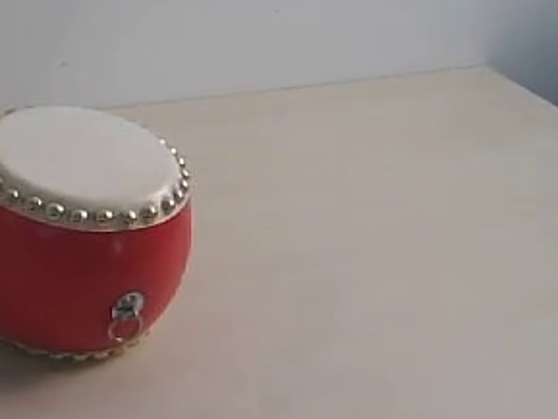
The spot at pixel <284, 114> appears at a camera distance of 866 millimetres.
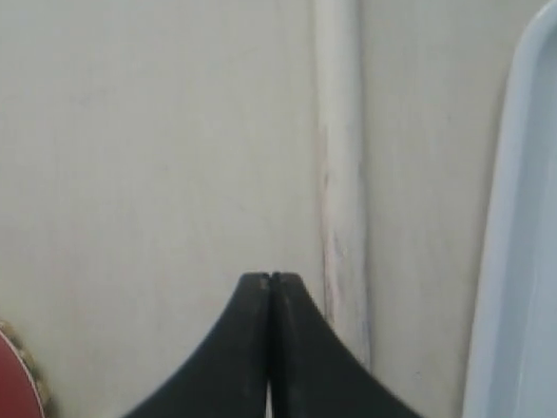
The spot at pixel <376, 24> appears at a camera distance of 171 millimetres.
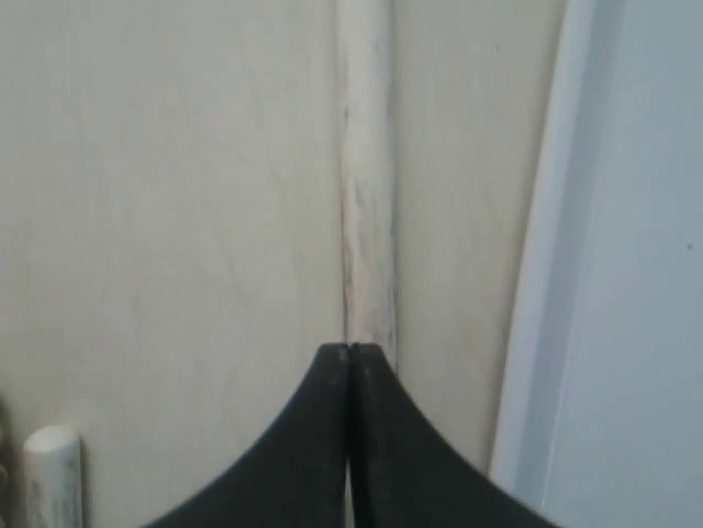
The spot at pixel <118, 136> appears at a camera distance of 155 millimetres.
